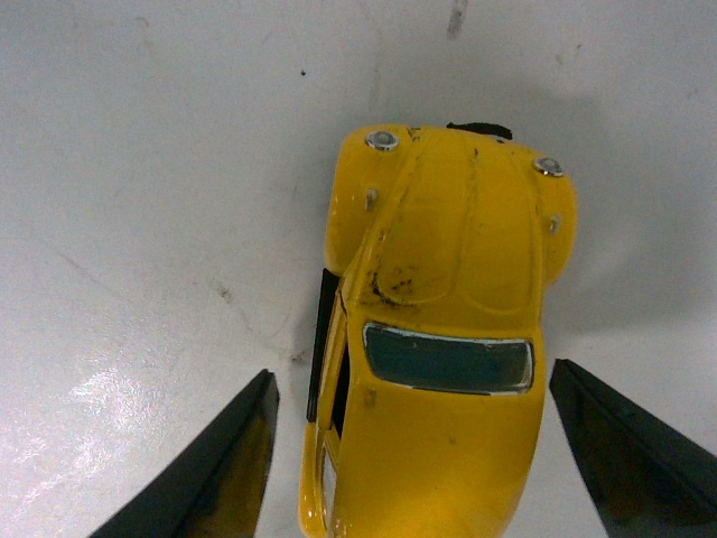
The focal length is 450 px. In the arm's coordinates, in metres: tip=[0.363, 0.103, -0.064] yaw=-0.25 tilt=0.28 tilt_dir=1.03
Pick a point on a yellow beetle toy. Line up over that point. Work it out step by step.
Yellow beetle toy: pixel (444, 337)
Going straight down, the gripper lands at: (393, 374)
Gap right in the picture: about 0.006 m
Gap up in the picture: about 0.016 m
Picture right, in the arm's axes = (cos(yaw), sin(yaw)) = (cos(-0.25), sin(-0.25)) = (0.969, -0.247)
Picture up, in the arm's axes = (-sin(yaw), cos(yaw)) = (0.247, 0.969)
Move = gap right * picture right + gap up * picture up = 0.006 * (0.969, -0.247) + 0.016 * (0.247, 0.969) = (0.010, 0.014) m
Target = tip + move = (0.363, 0.103) + (0.010, 0.014) = (0.373, 0.117) m
Distance to move = sqrt(0.010^2 + 0.014^2) = 0.017 m
Lined up to begin with (within 0.02 m)? 0.017 < 0.02, so yes
